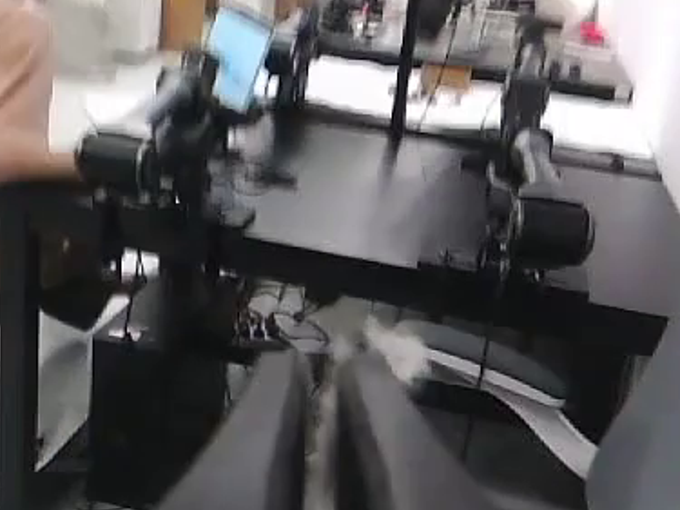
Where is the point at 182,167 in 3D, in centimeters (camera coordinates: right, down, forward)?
(-24.2, -13.3, 135.3)

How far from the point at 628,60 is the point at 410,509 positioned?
109.68 inches

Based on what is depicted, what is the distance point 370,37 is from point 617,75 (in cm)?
76.4

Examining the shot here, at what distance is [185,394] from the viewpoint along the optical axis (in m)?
2.022

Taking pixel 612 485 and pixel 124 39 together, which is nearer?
pixel 612 485

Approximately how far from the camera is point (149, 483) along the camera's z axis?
1947mm

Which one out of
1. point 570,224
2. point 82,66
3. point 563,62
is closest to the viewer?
point 570,224

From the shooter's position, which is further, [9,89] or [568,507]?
[568,507]

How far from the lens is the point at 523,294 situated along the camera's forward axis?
1.370m

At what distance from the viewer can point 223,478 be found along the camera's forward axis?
0.086 m

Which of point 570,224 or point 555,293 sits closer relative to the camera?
point 570,224

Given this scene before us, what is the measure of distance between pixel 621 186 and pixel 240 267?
94.4 centimetres

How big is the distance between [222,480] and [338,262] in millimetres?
1316

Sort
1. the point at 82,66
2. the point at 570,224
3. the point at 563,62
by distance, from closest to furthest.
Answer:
the point at 570,224 → the point at 563,62 → the point at 82,66

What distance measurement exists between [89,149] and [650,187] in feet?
4.277

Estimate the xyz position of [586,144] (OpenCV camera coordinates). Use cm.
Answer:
(58.3, -26.2, 210.3)

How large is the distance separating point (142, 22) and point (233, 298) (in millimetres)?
3415

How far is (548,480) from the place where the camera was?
6.860 feet

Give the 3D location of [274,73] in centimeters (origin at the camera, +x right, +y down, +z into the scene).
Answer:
(-15.3, -42.3, 204.8)

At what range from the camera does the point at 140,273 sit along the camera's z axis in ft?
6.840

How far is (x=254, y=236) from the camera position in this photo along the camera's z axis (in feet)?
4.633

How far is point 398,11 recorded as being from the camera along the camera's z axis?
2918 mm

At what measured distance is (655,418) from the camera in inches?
44.41
